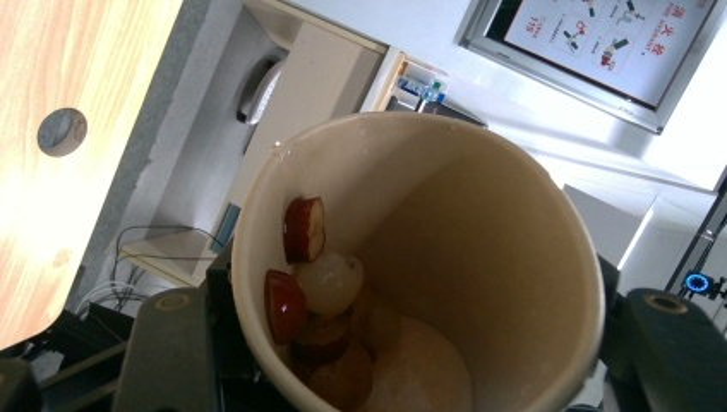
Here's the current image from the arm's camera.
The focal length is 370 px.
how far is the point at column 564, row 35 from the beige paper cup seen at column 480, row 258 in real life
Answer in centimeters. 150.0 cm
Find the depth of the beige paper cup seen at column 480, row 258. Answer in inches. 4.4 in
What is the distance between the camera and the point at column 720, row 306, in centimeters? 123.5 cm
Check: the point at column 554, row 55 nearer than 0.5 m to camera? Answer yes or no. No
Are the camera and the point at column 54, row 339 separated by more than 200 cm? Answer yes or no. No
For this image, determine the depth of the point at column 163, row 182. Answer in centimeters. 156.3 cm
